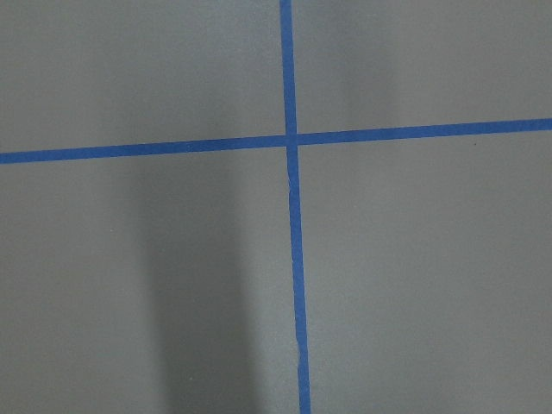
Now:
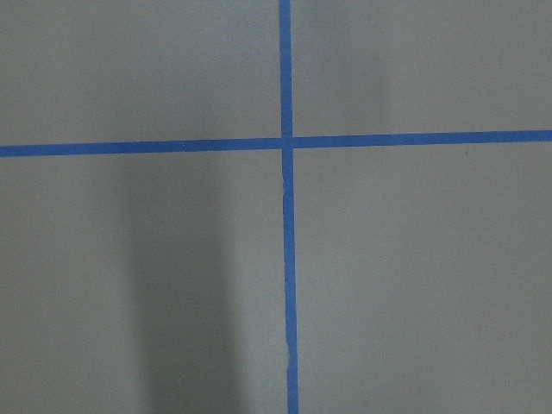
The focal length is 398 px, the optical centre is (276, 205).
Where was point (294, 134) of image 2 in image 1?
[298, 131]
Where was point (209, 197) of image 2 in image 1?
[215, 196]
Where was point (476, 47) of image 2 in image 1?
[482, 36]
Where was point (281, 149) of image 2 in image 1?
[286, 146]
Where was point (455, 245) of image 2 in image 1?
[466, 238]
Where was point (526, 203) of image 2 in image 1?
[539, 193]
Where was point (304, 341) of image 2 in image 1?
[315, 338]
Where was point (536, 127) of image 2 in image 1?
[547, 115]
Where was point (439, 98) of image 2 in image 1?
[445, 89]
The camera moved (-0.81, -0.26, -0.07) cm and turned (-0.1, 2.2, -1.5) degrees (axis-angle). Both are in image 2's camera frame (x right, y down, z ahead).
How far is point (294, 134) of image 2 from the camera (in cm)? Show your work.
In image 1: (298, 131)
Lens distortion: small
Corrected for the turn = (298, 131) rotated by (0.1, -2.2, 1.5) degrees = (285, 131)
Disparity in x = 285 - 294 = -9 px, too small to triangulate
Depth by eye ≈ 36.2 cm
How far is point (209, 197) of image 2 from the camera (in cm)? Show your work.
In image 1: (215, 196)
Lens distortion: small
Corrected for the turn = (215, 196) rotated by (0.1, -2.2, 1.5) degrees = (200, 193)
Disparity in x = 200 - 209 = -9 px, too small to triangulate
Depth by eye ≈ 36.7 cm
